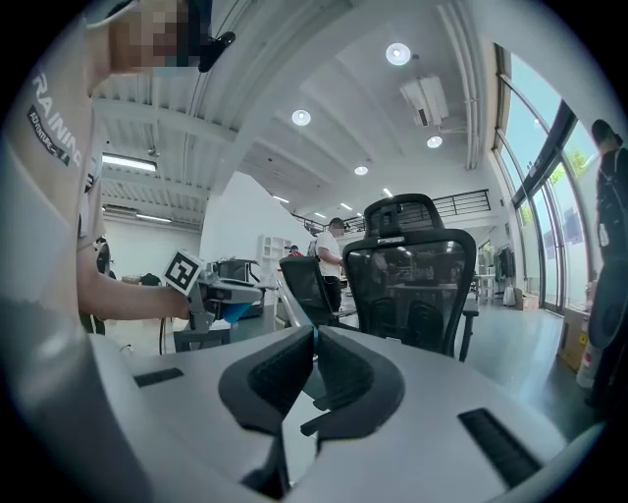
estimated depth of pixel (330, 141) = 482 centimeters.
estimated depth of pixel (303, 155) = 530 centimeters.
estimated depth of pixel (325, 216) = 760 centimeters.
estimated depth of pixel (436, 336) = 41 centimeters.
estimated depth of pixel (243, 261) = 250 centimeters.
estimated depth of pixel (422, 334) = 45 centimeters.
